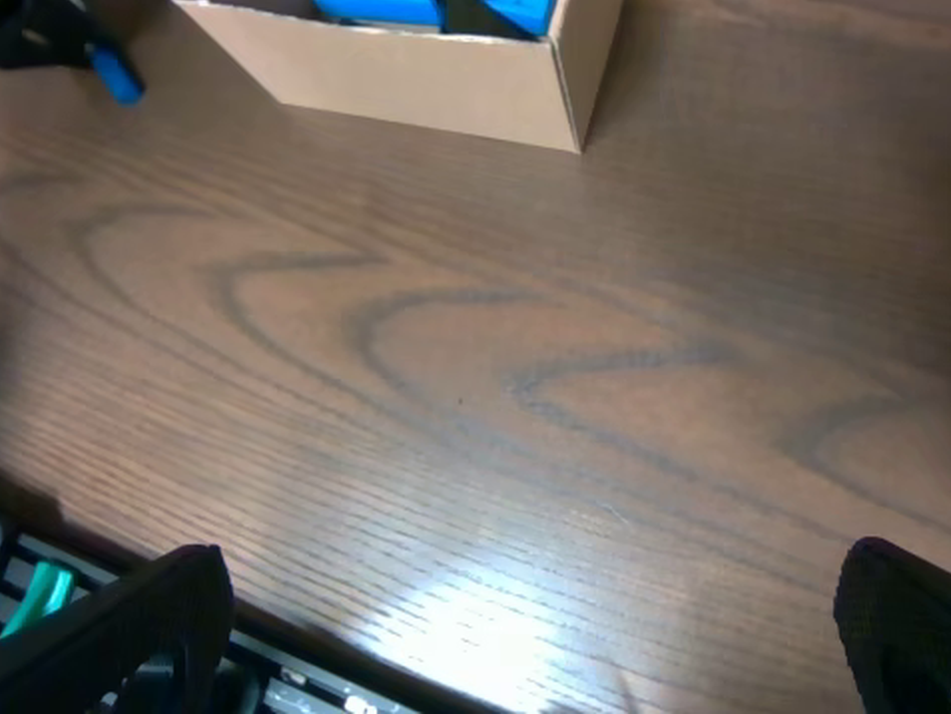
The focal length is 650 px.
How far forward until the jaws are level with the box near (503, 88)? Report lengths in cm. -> Approx. 25.3 cm
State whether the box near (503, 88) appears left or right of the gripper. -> Left
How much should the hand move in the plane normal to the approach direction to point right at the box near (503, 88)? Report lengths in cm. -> Left: 1.2 cm / up: 5.8 cm
